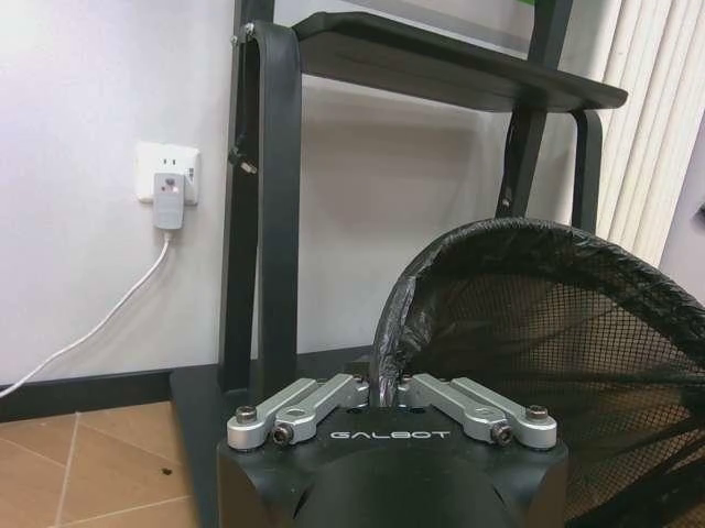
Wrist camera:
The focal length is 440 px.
How far back from the lens is the spot at (110, 424)?
=> 26.6in
How far back from the lens is the wall socket at (147, 165)?
=> 24.9in
How far back from the lens is the spot at (64, 221)?
=> 24.1in
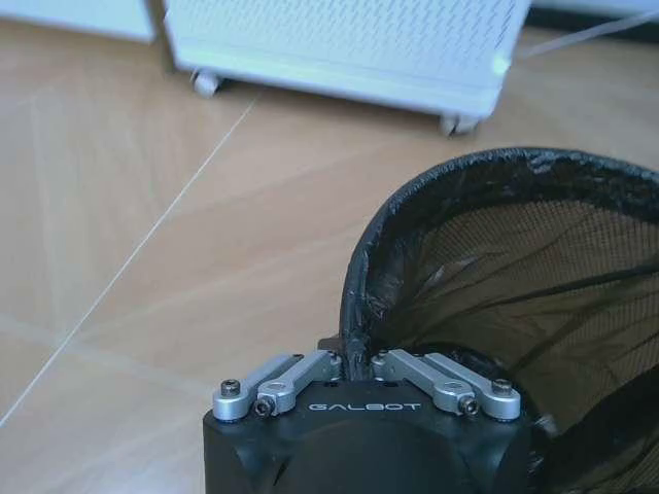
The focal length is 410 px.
How far back from the lens is the spot at (513, 21)?
=> 20.6in
How far back from the lens is the spot at (540, 255)?
=> 9.6in
How far back from the lens is the spot at (246, 157)?
=> 25.6in
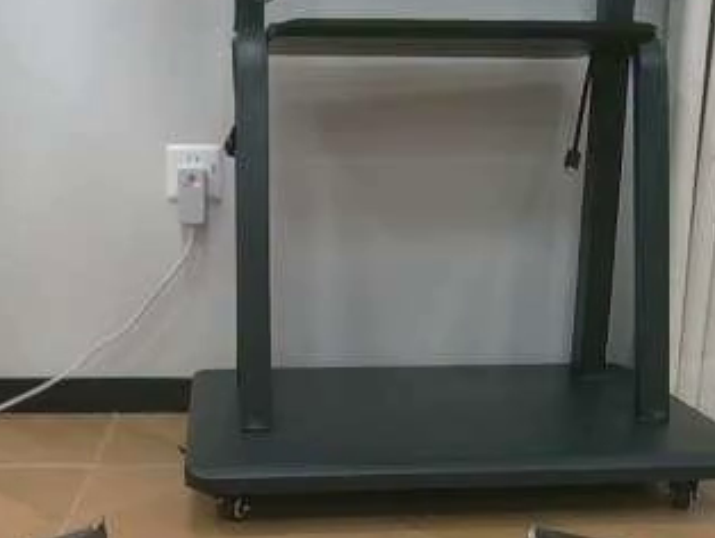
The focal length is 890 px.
How far back from the lens is the spot at (83, 461)?
=> 47.6in
How far back from the lens is the spot at (89, 359)?
=> 55.4in
How far back from the lens is the spot at (467, 443)?
=> 43.0in
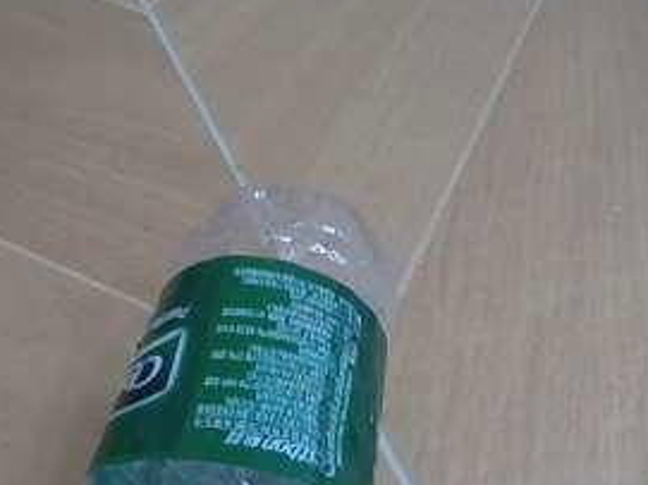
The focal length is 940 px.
How far back from the lens is the spot at (53, 450)?
=> 8.7in
How far back from the lens is the spot at (151, 156)?
=> 12.0in
How far back from the lens is the spot at (443, 383)?
=> 10.5in
